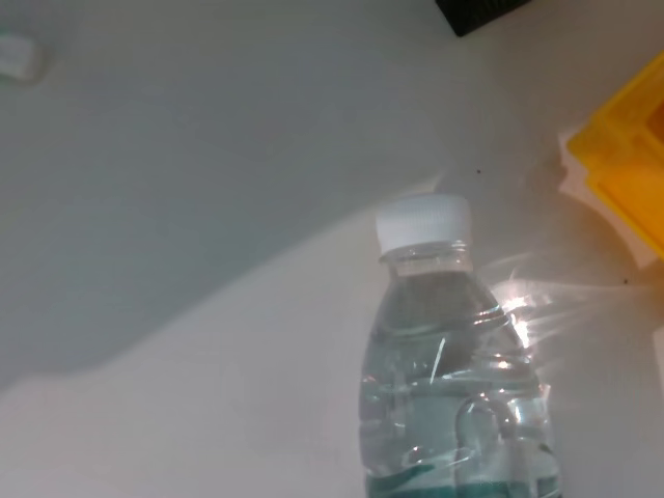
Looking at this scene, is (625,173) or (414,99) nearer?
(625,173)

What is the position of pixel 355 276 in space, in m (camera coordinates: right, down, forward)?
(0.006, 0.010, 0.241)

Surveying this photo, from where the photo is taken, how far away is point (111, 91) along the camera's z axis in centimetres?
24.6

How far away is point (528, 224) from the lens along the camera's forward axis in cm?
25.1

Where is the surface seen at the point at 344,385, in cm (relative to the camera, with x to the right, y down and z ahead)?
(0.2, 5.0, 23.2)

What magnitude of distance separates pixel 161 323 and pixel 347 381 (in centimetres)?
7.1

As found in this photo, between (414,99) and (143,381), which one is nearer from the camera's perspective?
(143,381)

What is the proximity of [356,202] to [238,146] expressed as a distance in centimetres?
5.1

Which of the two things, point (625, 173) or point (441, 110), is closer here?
point (625, 173)

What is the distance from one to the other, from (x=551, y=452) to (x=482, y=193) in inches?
3.97

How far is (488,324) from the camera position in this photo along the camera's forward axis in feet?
0.77

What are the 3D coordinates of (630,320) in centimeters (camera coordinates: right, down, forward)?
(11.4, 2.7, 24.7)

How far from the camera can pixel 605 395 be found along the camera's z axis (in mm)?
241

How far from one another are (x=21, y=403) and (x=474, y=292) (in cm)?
16.7

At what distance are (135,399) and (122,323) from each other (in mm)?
28

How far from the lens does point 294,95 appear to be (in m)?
0.25

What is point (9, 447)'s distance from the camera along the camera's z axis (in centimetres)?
21.7

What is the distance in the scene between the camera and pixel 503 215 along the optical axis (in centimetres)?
25.1

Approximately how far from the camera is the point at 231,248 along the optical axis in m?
0.24

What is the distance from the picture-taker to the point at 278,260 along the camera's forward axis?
239 mm

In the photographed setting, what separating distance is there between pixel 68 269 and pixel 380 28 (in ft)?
0.51
